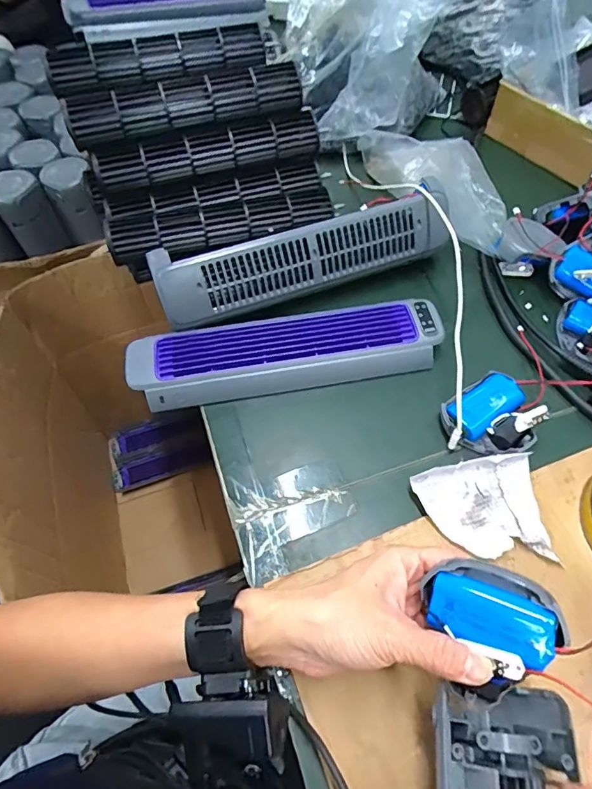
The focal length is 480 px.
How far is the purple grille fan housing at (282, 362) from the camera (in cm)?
46.0
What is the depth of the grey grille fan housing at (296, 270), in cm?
47.8
